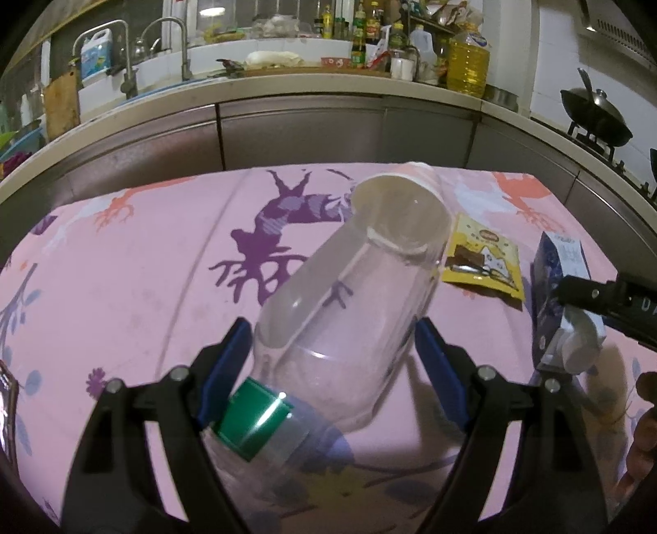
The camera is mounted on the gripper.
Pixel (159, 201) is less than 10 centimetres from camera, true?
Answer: No
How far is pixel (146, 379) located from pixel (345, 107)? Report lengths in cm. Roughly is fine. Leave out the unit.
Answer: 57
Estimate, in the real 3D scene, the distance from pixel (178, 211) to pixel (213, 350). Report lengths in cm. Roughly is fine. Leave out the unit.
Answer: 23
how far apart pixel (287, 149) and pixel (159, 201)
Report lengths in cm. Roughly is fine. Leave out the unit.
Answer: 31
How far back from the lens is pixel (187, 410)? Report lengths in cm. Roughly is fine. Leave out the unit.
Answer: 6
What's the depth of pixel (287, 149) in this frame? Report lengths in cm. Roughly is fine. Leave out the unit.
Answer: 50
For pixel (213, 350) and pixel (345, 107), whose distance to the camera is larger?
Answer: pixel (345, 107)
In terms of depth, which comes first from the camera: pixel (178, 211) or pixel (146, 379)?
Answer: pixel (146, 379)
